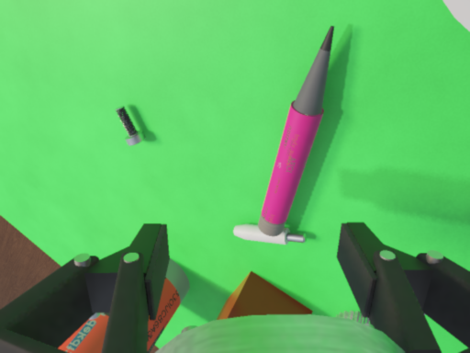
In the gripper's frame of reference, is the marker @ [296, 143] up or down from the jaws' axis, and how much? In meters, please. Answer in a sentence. Looking through the wrist camera, the vertical separation between the gripper's forward line and the marker @ [296, 143] is 0.026 m up.
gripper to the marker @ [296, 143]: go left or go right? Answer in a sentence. The marker @ [296, 143] is positioned to the gripper's right.
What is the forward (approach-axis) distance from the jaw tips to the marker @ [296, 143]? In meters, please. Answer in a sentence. In the pointing direction, the distance still to close between the jaws and the marker @ [296, 143] is 0.037 m.
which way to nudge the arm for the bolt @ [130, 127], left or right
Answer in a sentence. From the hand's current position, the bolt @ [130, 127] is to the left.
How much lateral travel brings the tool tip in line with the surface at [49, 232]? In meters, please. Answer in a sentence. For the fingers to line up with the surface at [49, 232], the hand should shift 0.180 m left.
